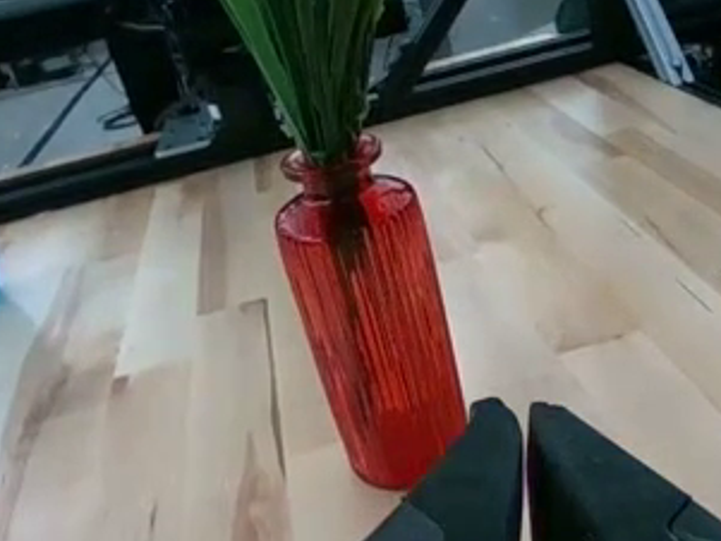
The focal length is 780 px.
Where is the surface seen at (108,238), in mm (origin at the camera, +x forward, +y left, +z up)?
(631, 193, 24)

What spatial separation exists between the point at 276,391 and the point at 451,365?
11.5 cm

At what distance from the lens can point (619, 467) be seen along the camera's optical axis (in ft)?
0.262

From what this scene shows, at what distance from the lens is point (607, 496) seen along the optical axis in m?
0.073

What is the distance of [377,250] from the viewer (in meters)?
0.270

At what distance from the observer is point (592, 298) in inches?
15.31

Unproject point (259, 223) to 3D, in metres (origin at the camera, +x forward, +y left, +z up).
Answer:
(0.584, 0.072, 0.034)

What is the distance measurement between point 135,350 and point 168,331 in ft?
0.071

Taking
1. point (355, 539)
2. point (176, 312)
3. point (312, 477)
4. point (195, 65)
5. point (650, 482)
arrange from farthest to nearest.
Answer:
point (195, 65), point (176, 312), point (312, 477), point (355, 539), point (650, 482)

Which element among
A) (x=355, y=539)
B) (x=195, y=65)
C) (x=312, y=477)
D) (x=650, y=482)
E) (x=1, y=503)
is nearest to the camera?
(x=650, y=482)

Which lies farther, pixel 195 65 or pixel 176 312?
pixel 195 65

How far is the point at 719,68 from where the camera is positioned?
761mm

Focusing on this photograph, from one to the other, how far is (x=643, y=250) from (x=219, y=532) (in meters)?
0.264

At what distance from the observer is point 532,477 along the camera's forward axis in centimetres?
9.0

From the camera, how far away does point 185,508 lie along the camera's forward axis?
32.8 centimetres

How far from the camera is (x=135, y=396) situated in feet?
1.365

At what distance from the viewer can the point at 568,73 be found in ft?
2.408

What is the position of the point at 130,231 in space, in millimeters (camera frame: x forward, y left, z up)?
(631, 177, 30)

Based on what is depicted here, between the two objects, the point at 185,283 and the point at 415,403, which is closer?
the point at 415,403

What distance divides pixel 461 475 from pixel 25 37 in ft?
3.434

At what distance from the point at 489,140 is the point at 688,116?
0.155m

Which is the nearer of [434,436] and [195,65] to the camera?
[434,436]

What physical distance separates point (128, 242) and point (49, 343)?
0.441ft
